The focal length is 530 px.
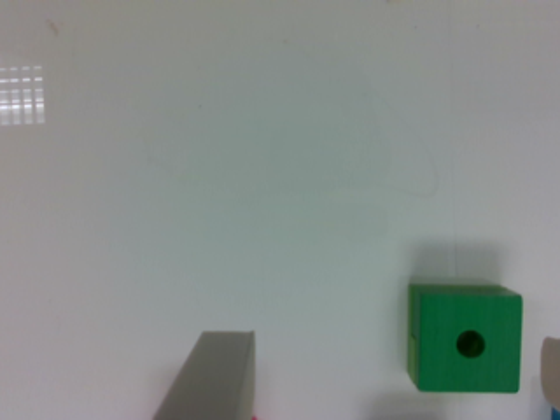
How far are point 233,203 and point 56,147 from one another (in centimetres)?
11.5

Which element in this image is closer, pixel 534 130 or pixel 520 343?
pixel 520 343

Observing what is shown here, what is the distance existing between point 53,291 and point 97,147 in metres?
0.095

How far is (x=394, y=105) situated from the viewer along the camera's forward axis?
1.105ft

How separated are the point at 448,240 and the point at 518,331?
0.066 meters

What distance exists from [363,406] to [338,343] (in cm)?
4.4

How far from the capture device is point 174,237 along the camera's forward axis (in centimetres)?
34.1

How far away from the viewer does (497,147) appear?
1.110 ft

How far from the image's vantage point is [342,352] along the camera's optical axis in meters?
0.346

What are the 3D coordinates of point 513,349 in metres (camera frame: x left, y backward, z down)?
(-0.135, -0.315, 0.082)

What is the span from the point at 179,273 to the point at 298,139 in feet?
0.375

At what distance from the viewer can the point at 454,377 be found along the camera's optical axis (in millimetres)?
317

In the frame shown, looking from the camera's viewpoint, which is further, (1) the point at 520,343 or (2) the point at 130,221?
(2) the point at 130,221

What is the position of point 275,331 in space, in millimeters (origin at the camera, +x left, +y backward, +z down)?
(4, -345, 79)

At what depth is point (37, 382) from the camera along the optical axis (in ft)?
1.136

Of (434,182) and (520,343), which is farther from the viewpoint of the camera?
(434,182)

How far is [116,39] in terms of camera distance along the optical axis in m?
0.334

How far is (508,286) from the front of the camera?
0.343m

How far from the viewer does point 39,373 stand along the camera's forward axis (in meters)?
0.346

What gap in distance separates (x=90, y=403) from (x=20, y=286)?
0.286 ft

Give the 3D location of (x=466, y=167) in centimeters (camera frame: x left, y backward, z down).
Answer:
(-11.6, -33.9, -2.6)
